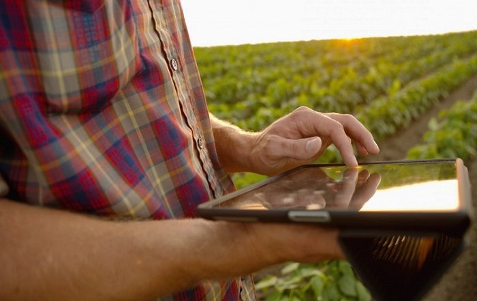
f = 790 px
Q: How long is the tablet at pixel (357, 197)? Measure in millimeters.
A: 230
